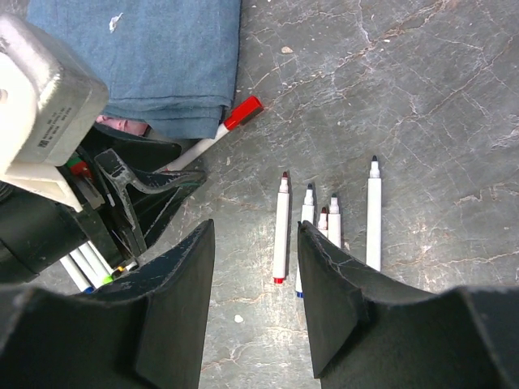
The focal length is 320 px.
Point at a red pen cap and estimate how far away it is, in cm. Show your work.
Pixel: (251, 107)
Endpoints: (225, 126), (259, 101)
Size in pixels = sqrt((259 - 225)^2 + (126 - 101)^2) = 42 px
Real size: about 3.4 cm
Depth = focal length * real size / size in pixels = 320 * 3.4 / 42 = 25.9 cm
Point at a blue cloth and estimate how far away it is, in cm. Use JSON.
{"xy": [166, 64], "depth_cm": 25.4}
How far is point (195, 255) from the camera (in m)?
0.100
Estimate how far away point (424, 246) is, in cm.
21.8
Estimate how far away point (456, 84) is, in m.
0.212
